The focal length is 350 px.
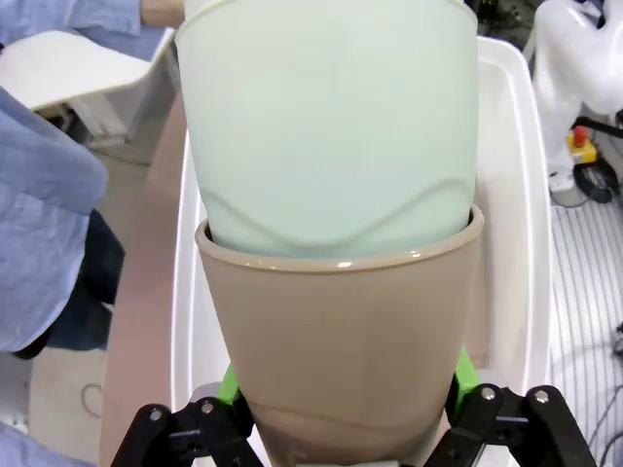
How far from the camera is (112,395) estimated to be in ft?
1.378

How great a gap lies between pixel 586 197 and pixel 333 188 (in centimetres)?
100.9

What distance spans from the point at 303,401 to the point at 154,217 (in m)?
0.544

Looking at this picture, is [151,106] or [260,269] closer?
[260,269]

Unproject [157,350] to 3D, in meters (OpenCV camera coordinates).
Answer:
(-0.209, 0.156, 0.457)

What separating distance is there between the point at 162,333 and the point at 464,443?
47.5cm

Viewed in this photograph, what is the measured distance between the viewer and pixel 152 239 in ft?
1.764

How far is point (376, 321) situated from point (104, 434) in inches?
20.07

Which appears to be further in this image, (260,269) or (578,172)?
(578,172)

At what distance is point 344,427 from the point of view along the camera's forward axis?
82 mm

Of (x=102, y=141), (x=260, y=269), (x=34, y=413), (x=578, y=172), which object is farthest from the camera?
(x=102, y=141)

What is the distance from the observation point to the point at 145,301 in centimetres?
48.9

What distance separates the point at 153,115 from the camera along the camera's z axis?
153.4 cm

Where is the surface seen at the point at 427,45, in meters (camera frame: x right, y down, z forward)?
(0.022, -0.035, 0.054)

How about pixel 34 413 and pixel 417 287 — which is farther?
pixel 34 413

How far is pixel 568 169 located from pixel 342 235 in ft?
3.076

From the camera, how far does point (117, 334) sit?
46.2cm

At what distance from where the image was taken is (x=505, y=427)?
79 mm

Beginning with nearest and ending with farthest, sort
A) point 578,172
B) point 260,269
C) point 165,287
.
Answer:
point 260,269 → point 165,287 → point 578,172

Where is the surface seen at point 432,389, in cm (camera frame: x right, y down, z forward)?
(3.5, 4.0, 8.5)

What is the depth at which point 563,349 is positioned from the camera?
59.0 centimetres

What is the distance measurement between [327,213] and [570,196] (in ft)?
3.139

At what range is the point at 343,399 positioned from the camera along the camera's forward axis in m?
0.077
